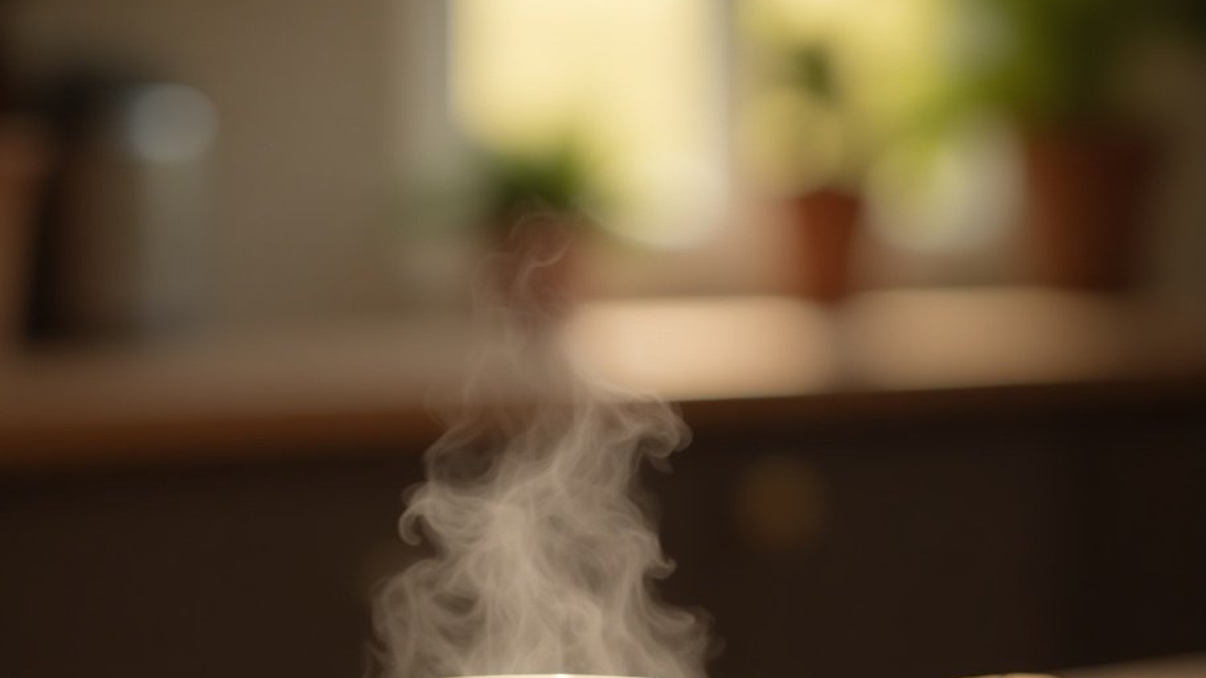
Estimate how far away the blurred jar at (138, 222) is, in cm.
263.7
